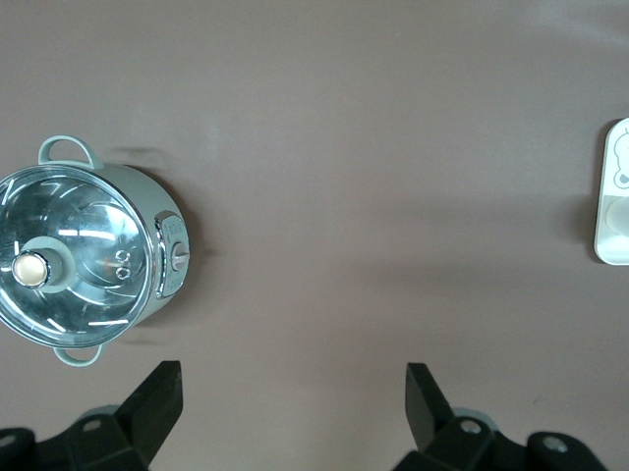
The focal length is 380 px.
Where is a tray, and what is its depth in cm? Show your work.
Location: (611, 196)
Opposite edges: (611, 127), (611, 265)
Size in pixels = 265 − 127 = 138 px
Physical size ≈ 20.9 cm
Distance from the camera = focal length × physical size / size in pixels = 380 × 20.9 / 138 = 57.6 cm
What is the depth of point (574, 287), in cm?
60.1
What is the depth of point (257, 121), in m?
0.577
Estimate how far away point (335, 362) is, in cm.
63.2
